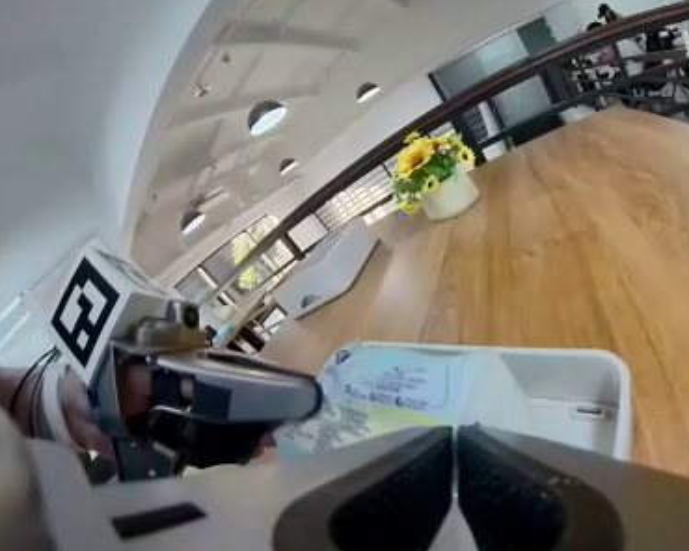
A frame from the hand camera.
The camera depth at the surface at x=622, y=121 is 0.356m.
The distance between the lens and the surface at x=336, y=438 is 0.157m.
Seen from the camera, the surface at x=475, y=337 lies at a depth of 0.236m.
Of the surface at x=192, y=252 and the surface at x=319, y=64, nearest the camera position is the surface at x=319, y=64.
